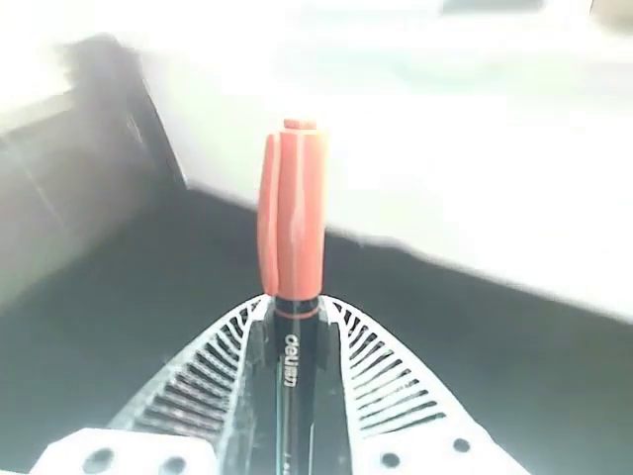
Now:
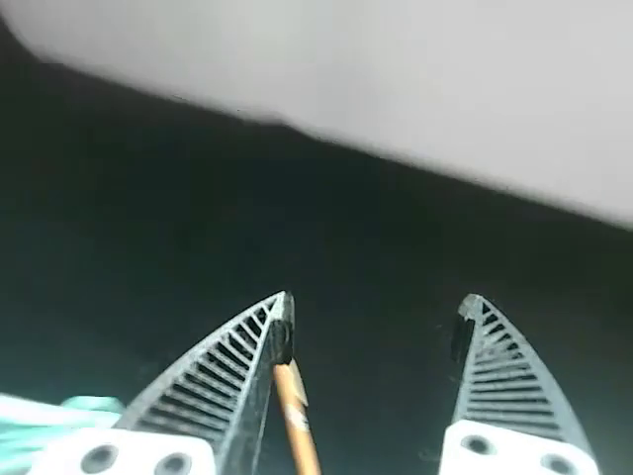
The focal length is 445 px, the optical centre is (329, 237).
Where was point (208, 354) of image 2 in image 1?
on the gripper
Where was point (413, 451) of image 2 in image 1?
out of view
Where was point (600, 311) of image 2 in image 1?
out of view
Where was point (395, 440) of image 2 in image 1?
out of view
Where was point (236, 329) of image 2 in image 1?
on the gripper
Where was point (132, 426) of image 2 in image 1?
on the gripper
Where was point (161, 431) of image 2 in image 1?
on the gripper
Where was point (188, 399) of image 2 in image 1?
on the gripper
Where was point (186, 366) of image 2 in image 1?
on the gripper
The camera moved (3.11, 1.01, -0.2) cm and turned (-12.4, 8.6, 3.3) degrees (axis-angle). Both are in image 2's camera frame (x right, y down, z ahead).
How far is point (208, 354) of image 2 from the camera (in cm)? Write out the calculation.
In image 1: it moves with the camera, so can't triangulate
Depth by eye ≈ 10.7 cm
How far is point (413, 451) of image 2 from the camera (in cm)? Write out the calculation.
In image 1: out of view, so can't triangulate
Depth by eye ≈ 34.6 cm
